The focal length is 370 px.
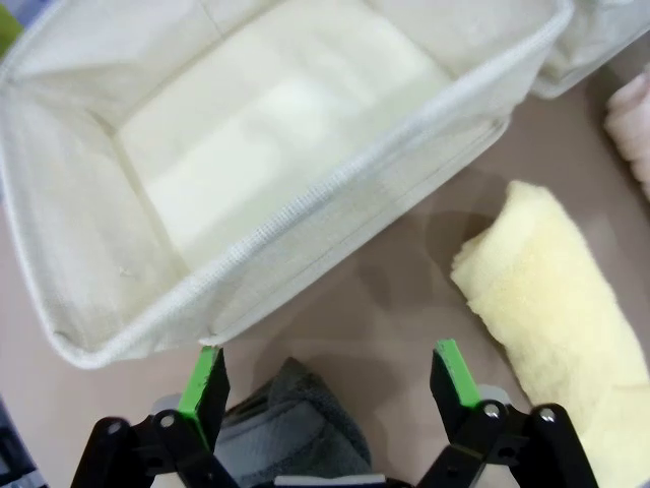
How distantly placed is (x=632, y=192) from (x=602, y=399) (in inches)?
6.88

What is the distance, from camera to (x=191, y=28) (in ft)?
0.772

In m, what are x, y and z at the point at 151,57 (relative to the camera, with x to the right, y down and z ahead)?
(-0.132, -0.148, 0.235)

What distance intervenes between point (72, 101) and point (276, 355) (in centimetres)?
24.5

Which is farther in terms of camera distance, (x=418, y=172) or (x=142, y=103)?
(x=142, y=103)

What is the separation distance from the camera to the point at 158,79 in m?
0.265

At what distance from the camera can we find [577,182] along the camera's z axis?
230mm

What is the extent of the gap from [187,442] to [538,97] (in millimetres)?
310

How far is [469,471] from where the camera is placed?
71mm

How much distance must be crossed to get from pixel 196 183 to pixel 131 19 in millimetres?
136

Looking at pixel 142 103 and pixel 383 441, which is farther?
pixel 142 103

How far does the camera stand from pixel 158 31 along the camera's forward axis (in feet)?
0.720

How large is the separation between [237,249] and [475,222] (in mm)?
180

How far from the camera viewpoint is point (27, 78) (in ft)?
0.564

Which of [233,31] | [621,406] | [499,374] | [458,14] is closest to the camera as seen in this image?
[621,406]

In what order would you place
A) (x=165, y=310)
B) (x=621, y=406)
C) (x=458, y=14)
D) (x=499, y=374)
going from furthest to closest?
1. (x=499, y=374)
2. (x=458, y=14)
3. (x=621, y=406)
4. (x=165, y=310)

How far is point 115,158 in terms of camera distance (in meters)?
0.265

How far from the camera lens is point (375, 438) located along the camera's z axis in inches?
9.13

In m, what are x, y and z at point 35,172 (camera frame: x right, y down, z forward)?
(-0.169, -0.045, 0.165)

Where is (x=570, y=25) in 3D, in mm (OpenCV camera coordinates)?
(147, -134, 155)

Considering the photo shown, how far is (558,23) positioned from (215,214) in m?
0.244

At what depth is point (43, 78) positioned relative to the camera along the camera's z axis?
7.13 inches

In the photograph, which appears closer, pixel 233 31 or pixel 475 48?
pixel 475 48
